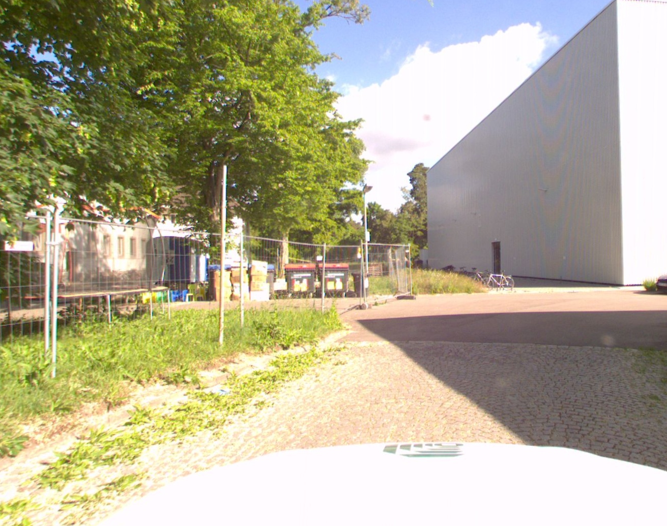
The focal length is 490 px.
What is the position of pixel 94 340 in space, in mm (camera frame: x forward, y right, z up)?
(8985, -3809, -1264)

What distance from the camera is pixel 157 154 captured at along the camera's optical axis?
685cm

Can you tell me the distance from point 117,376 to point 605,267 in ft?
80.7

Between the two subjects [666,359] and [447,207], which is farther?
[447,207]

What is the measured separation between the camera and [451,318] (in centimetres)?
1179

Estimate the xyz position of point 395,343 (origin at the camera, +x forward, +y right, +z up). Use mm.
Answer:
(8593, 1149, -1397)

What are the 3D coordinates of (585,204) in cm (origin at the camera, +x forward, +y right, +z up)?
(2579, 1433, 324)

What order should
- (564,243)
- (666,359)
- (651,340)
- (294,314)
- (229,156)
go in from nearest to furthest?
(666,359)
(651,340)
(294,314)
(229,156)
(564,243)

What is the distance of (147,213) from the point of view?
27.8 feet

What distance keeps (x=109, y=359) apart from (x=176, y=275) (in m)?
21.7

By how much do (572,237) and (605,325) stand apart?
19559 mm

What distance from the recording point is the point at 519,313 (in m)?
12.3

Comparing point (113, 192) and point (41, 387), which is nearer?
point (41, 387)

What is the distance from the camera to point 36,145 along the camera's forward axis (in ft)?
18.4

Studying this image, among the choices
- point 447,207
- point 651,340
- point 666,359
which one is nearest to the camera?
point 666,359

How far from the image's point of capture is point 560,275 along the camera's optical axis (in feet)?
95.7

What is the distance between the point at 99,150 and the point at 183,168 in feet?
39.2

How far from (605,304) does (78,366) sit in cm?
1398

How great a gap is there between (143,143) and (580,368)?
21.3ft

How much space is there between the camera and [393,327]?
1114 centimetres

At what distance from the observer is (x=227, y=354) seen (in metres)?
7.62

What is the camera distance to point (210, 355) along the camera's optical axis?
739 cm

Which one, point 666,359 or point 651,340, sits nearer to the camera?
point 666,359
